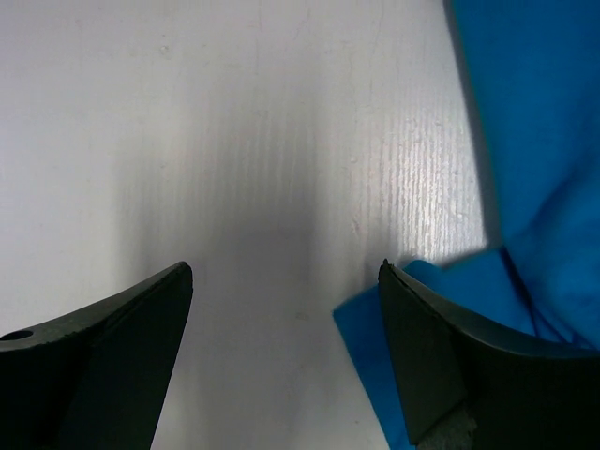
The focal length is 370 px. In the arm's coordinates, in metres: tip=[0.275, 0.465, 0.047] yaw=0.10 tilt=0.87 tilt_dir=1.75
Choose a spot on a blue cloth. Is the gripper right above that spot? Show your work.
Blue cloth: pixel (532, 51)
Spot straight below the gripper: (291, 264)
Error right in the image ~ 0.098 m
Error up in the image ~ 0.090 m
Image right, in the arm's axes = (cos(yaw), sin(yaw)) = (cos(0.10), sin(0.10)) = (0.995, 0.100)
Image up, in the arm's axes = (-sin(yaw), cos(yaw)) = (-0.100, 0.995)
Move = error right * image right + error up * image up = 0.098 * (0.995, 0.100) + 0.090 * (-0.100, 0.995) = (0.089, 0.099) m
New position = tip + move = (0.275, 0.465) + (0.089, 0.099) = (0.364, 0.564) m
Distance to move = sqrt(0.089**2 + 0.099**2) = 0.133 m
Lined up (within 0.02 m)? 0.133 >= 0.02, so no
